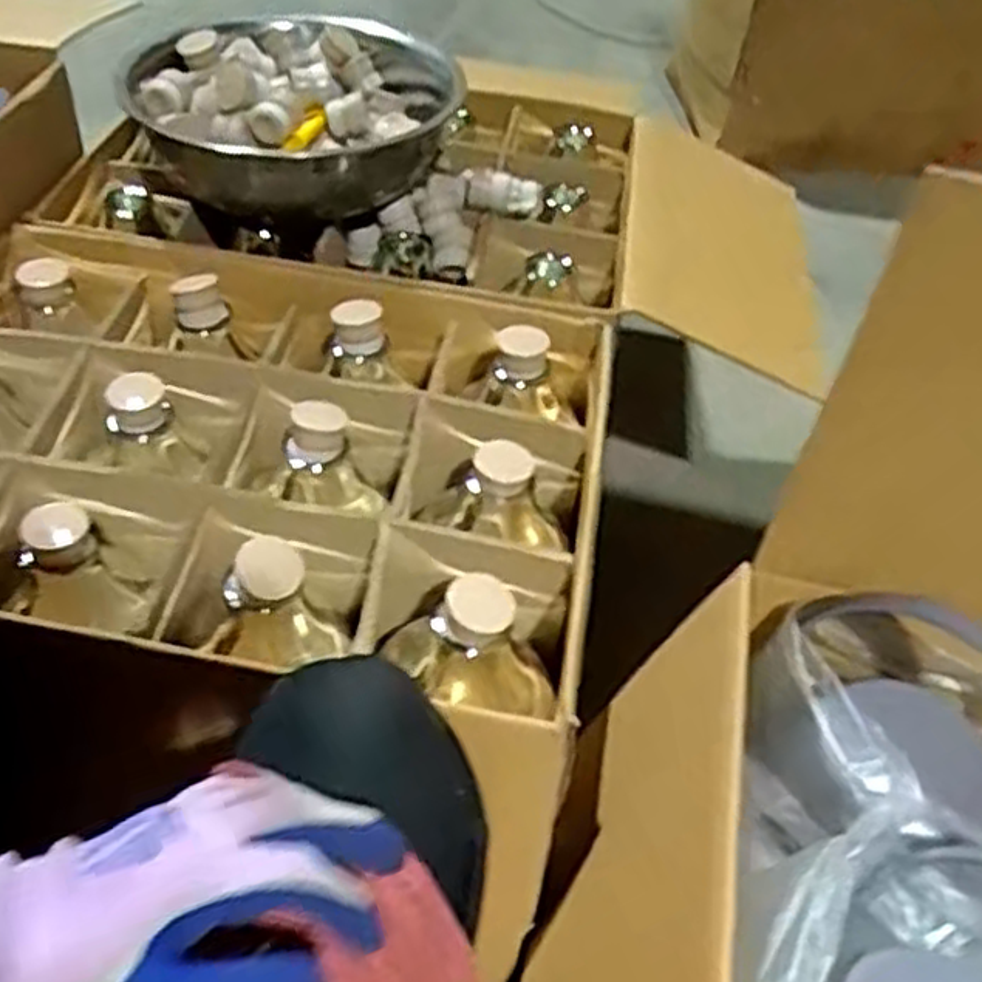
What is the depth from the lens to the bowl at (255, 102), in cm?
103.5
